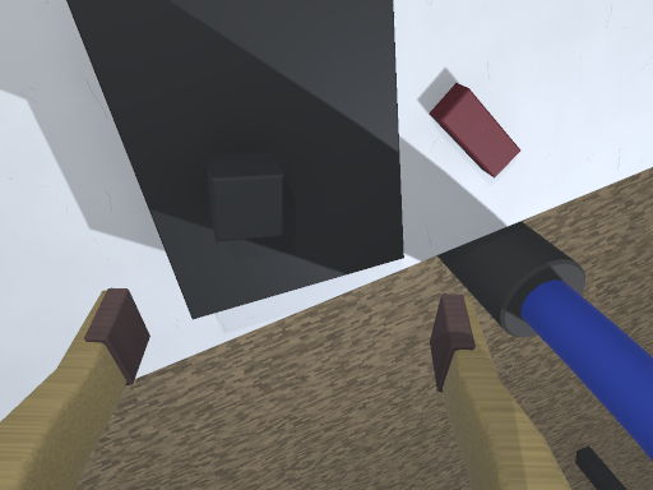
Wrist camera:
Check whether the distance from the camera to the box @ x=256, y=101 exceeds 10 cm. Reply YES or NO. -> YES
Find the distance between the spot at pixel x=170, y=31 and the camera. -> 18.9 cm
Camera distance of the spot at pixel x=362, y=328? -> 161.2 cm
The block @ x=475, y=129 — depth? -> 31.4 cm
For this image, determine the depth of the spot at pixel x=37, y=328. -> 31.6 cm
